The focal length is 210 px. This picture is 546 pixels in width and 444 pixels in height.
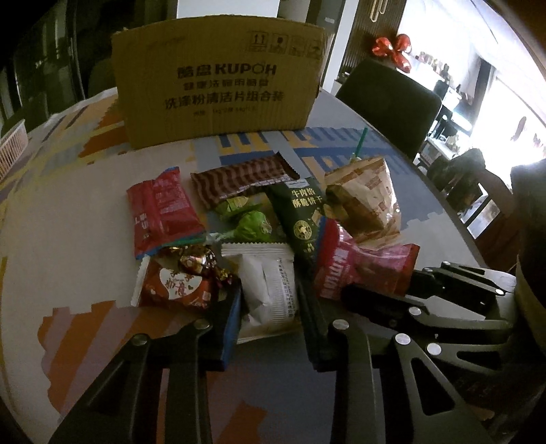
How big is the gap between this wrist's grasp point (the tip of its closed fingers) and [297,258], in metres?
0.03

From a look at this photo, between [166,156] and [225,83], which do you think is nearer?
[225,83]

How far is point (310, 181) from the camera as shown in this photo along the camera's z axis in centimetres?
17.1

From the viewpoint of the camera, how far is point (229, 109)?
207mm

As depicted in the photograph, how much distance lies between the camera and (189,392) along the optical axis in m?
0.04

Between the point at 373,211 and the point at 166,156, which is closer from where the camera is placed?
the point at 373,211

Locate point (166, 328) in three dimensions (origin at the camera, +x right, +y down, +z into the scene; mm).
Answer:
(-67, 61, 113)

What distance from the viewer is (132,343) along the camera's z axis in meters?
0.06

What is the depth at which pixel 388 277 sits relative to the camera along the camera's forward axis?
114 mm

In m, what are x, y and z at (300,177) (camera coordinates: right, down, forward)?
(0.030, -0.056, 0.208)

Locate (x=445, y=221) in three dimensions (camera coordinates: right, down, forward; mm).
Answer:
(239, -14, 214)

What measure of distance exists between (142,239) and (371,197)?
0.574ft

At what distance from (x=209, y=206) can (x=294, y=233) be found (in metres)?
0.07

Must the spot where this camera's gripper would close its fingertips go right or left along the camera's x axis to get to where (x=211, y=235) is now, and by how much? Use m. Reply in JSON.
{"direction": "left", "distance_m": 0.042}

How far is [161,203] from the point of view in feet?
0.49

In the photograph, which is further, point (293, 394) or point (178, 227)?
point (178, 227)

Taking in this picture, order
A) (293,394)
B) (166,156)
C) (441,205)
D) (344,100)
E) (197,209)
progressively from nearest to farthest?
(293,394) < (197,209) < (166,156) < (441,205) < (344,100)

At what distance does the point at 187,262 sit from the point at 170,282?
1.7cm

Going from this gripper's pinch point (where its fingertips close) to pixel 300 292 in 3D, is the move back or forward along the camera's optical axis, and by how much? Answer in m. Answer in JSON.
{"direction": "back", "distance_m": 0.023}

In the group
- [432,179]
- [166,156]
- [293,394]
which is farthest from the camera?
[432,179]

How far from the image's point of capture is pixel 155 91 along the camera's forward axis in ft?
0.51

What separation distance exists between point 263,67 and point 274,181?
0.13 meters

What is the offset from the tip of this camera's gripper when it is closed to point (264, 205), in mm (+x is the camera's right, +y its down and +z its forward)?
(-4, -55, 30)

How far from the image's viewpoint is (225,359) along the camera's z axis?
6.5cm

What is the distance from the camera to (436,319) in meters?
0.07

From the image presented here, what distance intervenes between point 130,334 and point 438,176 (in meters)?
0.69

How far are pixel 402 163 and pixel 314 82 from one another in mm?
188
